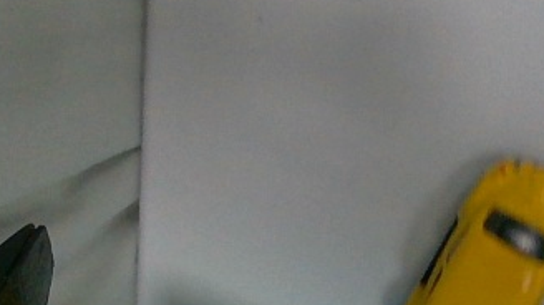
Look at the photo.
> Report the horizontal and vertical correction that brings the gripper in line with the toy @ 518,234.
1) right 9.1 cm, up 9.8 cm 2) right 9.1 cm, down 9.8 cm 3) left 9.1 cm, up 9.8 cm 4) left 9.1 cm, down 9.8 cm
2
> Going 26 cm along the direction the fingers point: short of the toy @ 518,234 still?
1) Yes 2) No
2
